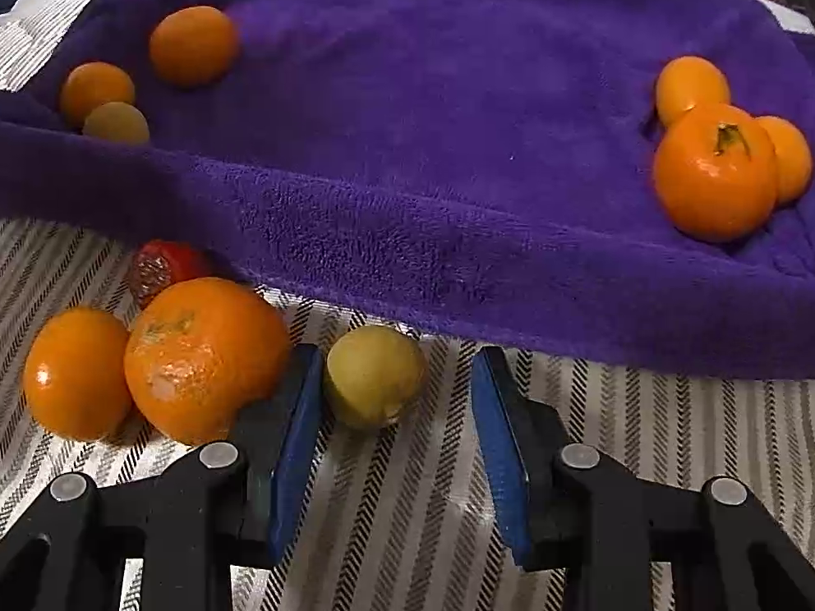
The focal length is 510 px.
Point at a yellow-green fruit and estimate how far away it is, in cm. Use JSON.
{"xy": [375, 383], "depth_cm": 10.5}
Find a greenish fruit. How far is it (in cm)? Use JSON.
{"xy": [116, 122], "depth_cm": 16.3}
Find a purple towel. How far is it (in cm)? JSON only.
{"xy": [428, 67], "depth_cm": 20.8}
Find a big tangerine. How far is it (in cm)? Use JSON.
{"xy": [716, 174], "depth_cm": 12.1}
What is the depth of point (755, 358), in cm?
11.0
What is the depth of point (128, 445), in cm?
11.4
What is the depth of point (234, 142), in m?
0.180
